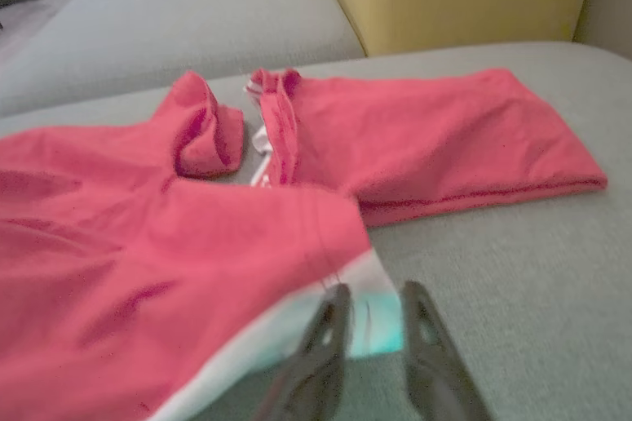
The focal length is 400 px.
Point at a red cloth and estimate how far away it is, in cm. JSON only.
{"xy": [431, 147], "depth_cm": 23.5}
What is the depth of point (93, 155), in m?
0.238
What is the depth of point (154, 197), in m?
0.214
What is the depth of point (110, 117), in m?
0.348
